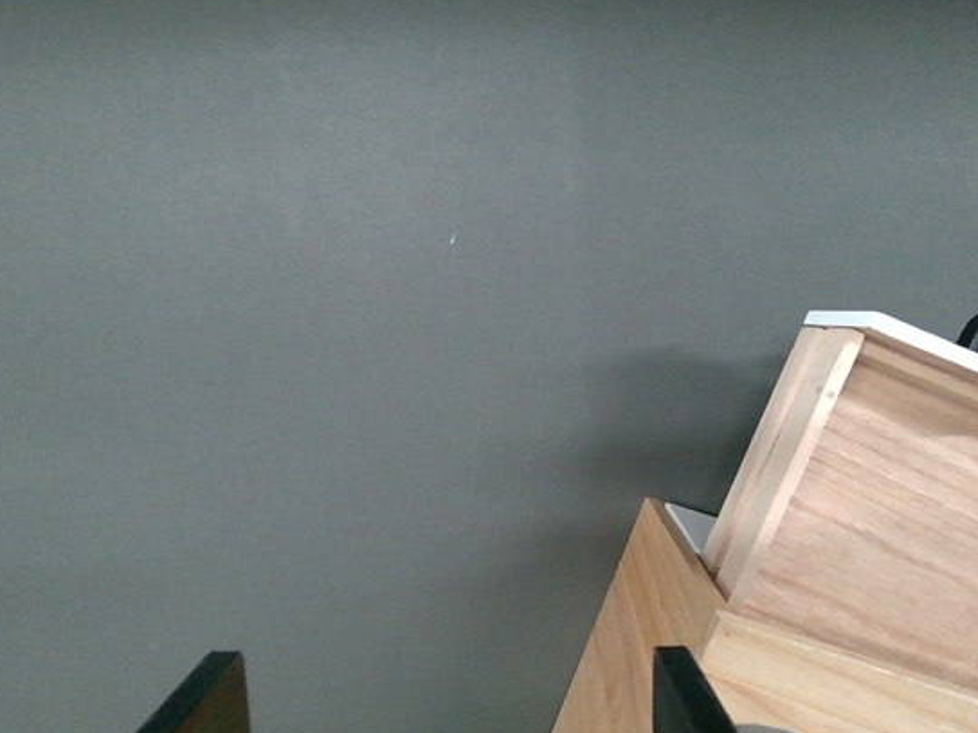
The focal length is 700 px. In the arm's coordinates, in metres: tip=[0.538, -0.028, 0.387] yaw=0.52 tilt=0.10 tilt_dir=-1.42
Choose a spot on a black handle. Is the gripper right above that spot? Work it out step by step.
Black handle: pixel (973, 334)
Where the gripper would land: (502, 416)
Error right in the picture: about 0.274 m
Error up in the picture: about 0.066 m
Picture right, in the arm's axes = (cos(yaw), sin(yaw)) = (cos(0.52), sin(0.52)) = (0.868, 0.497)
Picture up, in the arm's axes = (-sin(yaw), cos(yaw)) = (-0.497, 0.868)
Move = error right * picture right + error up * picture up = 0.274 * (0.868, 0.497) + 0.066 * (-0.497, 0.868) = (0.205, 0.193) m
Target = tip + move = (0.538, -0.028) + (0.205, 0.193) = (0.743, 0.165) m
Length of the move = sqrt(0.205^2 + 0.193^2) = 0.282 m
Lined up (within 0.02 m)? 0.282 >= 0.02, so no
